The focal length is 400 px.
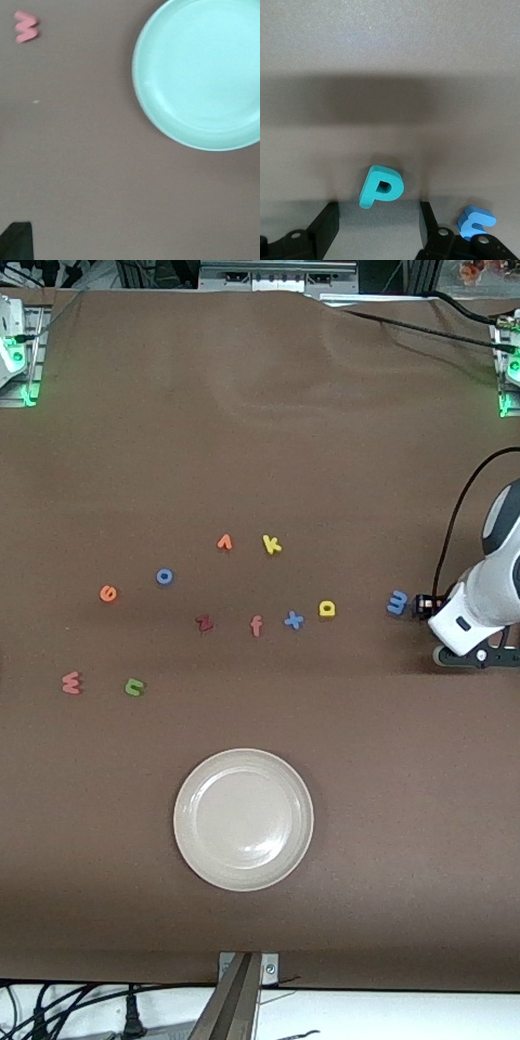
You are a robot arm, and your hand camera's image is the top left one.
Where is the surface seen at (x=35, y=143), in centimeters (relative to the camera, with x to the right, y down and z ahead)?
(-12.0, 1.6, 53.6)

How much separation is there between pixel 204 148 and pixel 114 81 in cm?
13.8

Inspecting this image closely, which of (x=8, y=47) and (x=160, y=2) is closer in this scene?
(x=160, y=2)

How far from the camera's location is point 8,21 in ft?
1.588

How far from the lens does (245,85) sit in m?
0.467

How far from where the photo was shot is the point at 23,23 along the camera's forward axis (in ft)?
1.566

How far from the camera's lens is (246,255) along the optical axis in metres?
0.553

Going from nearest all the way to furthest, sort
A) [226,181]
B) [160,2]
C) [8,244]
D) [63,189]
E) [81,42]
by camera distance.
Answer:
[8,244] → [160,2] → [81,42] → [226,181] → [63,189]

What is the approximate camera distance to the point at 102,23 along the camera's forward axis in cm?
47.0

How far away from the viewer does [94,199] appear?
0.554 meters

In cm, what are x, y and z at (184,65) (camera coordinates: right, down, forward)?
(6.5, -7.7, 46.8)

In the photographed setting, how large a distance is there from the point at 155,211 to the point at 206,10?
0.272 m

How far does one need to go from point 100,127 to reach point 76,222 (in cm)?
14.2

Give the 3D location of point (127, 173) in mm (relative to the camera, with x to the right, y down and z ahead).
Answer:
(-1, 56, 534)

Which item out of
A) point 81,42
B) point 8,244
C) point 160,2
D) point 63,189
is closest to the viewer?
point 8,244

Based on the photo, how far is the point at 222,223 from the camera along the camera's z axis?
54.1cm

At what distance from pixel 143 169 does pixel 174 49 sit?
16.3cm

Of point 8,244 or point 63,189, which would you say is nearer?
point 8,244

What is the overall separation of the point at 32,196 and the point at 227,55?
0.320 metres

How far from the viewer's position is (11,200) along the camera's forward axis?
57.0 cm

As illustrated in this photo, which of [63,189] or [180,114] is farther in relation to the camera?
[63,189]

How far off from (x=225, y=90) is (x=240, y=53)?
0.048 meters

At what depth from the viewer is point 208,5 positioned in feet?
1.438
